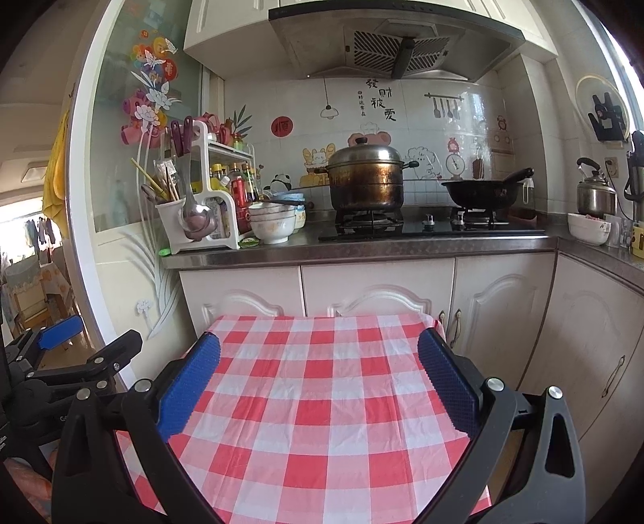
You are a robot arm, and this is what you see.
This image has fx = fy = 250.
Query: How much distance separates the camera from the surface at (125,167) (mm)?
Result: 530
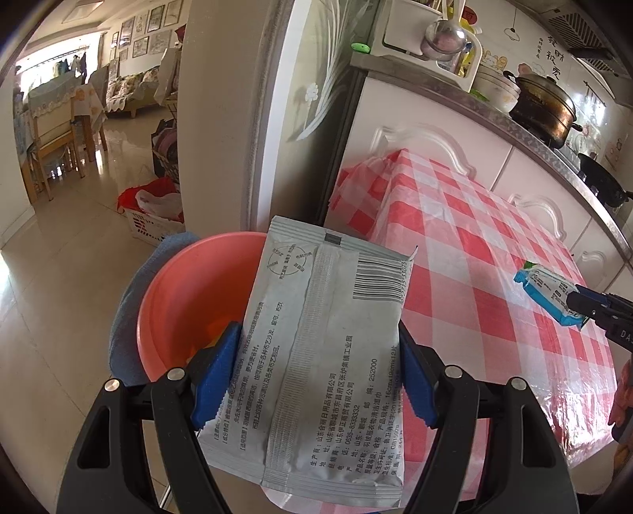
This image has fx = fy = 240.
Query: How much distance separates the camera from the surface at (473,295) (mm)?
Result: 205
